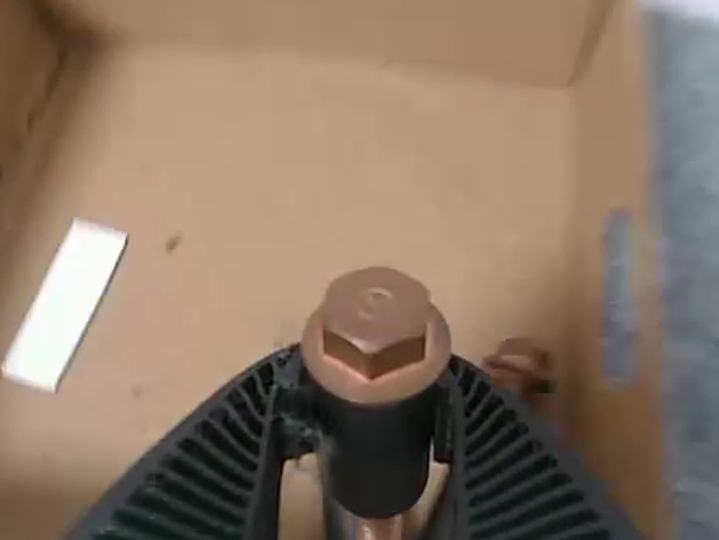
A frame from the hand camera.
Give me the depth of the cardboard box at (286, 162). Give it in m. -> 0.248 m.
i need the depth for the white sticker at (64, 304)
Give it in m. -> 0.232 m.
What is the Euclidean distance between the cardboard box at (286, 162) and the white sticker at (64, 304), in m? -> 0.082 m.
